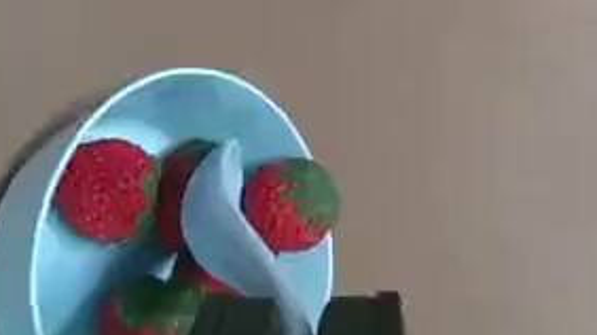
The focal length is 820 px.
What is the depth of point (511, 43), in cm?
48.3
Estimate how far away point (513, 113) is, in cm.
48.0
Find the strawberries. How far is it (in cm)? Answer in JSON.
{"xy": [109, 187], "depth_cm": 24.8}
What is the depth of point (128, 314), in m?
0.254
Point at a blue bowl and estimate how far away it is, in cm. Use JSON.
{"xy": [32, 247], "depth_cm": 21.4}
